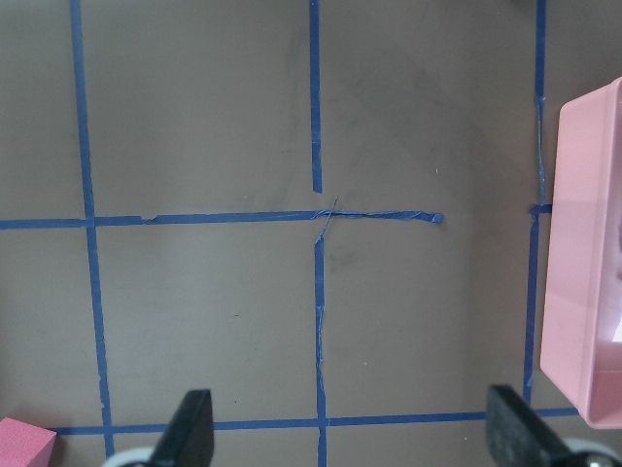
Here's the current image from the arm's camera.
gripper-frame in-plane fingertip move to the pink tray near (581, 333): right: 237 mm / down: 61 mm
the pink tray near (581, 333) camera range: 421 mm
